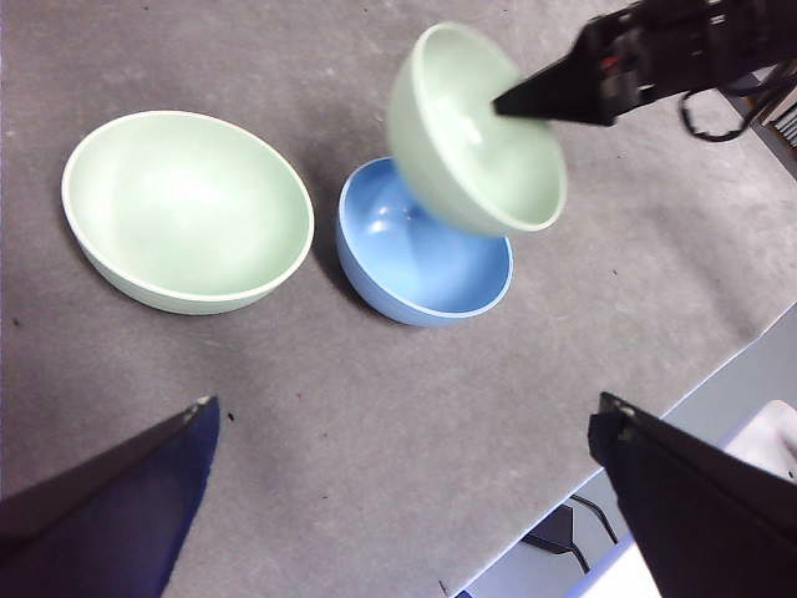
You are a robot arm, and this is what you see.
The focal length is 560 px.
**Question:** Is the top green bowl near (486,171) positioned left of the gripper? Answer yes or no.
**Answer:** No

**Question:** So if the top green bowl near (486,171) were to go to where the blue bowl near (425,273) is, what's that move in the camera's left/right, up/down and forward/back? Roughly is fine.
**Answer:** Left by 43 mm; down by 72 mm; forward by 27 mm

